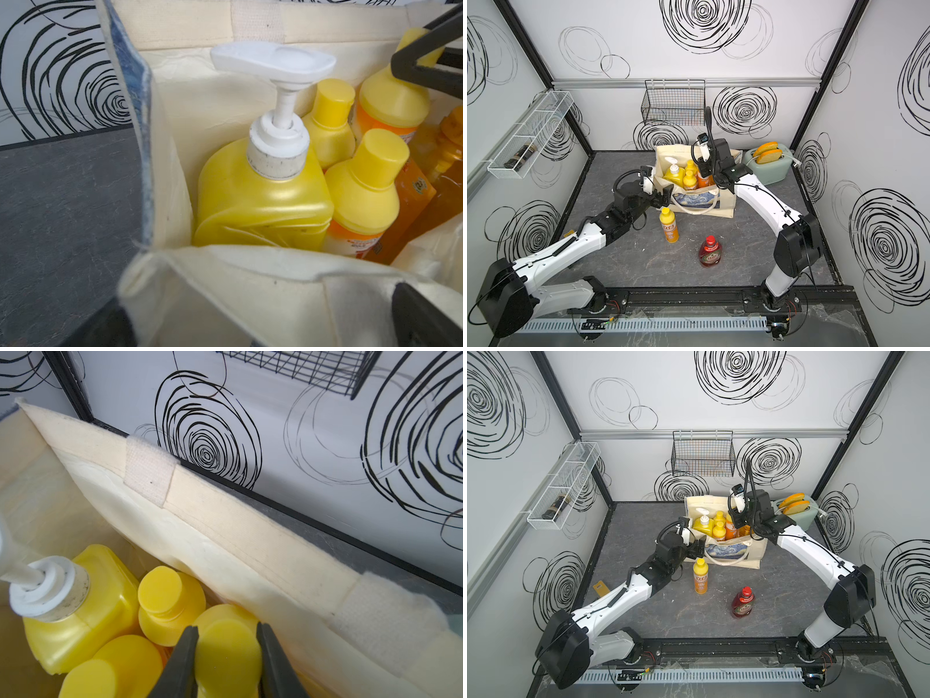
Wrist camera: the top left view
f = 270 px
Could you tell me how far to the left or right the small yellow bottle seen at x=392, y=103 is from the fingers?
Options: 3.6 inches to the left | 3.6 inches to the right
3.6 inches to the right
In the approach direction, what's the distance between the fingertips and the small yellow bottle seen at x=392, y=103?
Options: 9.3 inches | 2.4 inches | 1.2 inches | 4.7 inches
4.7 inches
